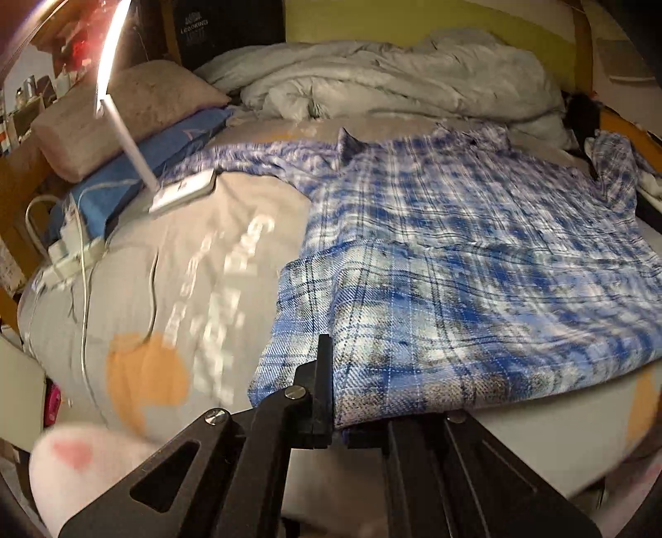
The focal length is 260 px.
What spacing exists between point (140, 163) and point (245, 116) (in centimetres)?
55.7

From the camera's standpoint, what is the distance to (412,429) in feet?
0.202

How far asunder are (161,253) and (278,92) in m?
0.605

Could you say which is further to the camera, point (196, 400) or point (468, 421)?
point (196, 400)

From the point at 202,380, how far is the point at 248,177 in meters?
0.333

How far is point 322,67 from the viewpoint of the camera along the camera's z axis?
55.4 cm

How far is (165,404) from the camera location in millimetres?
148

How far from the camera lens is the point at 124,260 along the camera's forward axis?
272mm

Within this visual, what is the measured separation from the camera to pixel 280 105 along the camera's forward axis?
61.3cm

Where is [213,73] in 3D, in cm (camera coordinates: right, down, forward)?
(-42.0, -73.7, 62.9)

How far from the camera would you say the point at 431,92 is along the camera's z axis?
53.6 cm

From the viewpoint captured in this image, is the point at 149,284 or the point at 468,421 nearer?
the point at 468,421

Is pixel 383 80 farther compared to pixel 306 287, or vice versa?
pixel 383 80

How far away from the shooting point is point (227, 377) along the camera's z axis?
161mm

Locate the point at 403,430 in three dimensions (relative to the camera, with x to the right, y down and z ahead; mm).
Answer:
(21, 45, 62)

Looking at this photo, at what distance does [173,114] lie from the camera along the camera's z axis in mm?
534

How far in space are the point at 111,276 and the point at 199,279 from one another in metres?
0.179
